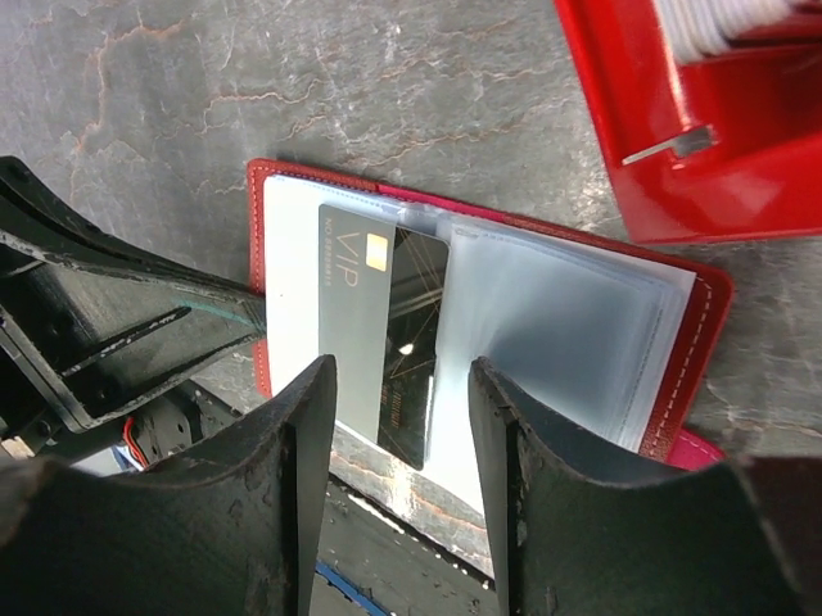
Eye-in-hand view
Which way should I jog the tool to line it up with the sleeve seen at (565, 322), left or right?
right

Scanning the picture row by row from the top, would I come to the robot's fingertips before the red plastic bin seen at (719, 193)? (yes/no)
No

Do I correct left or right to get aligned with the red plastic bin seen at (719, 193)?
right

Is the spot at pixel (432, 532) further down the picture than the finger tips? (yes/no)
Yes

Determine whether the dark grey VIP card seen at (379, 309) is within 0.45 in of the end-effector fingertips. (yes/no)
No

